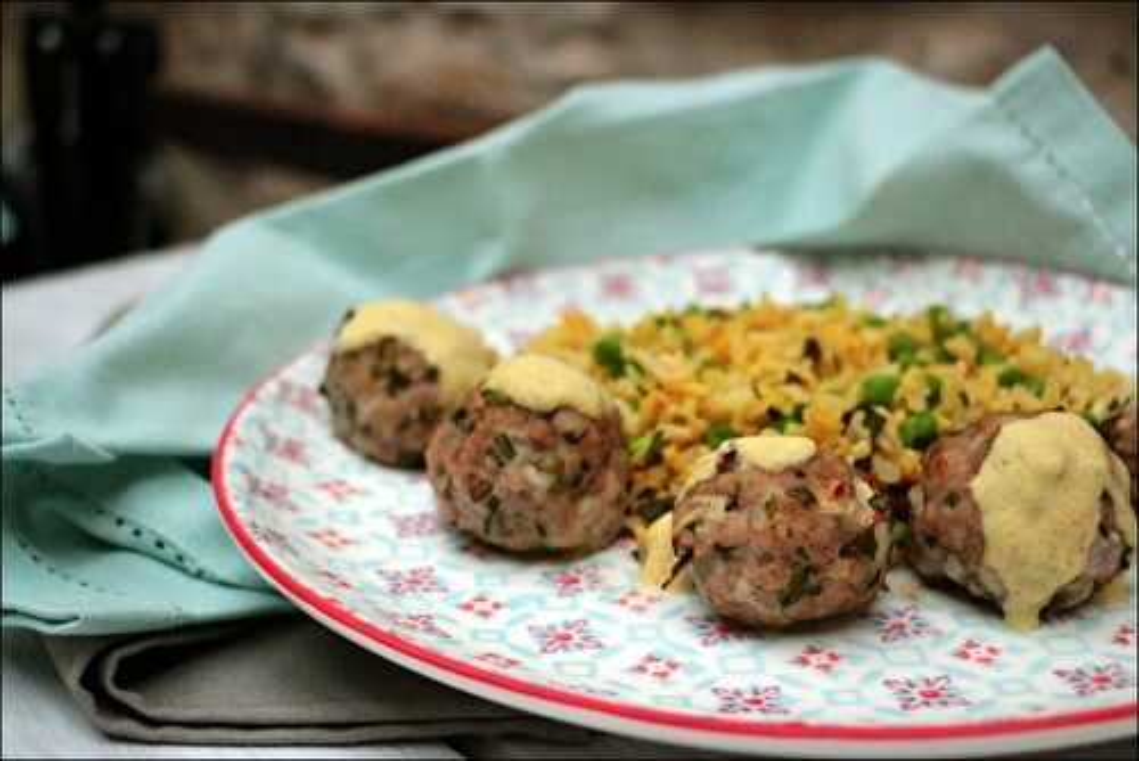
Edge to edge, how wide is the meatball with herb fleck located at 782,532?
approximately 0.044 m
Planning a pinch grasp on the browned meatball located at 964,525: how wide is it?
approximately 0.043 m
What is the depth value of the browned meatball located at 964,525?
approximately 0.506 m
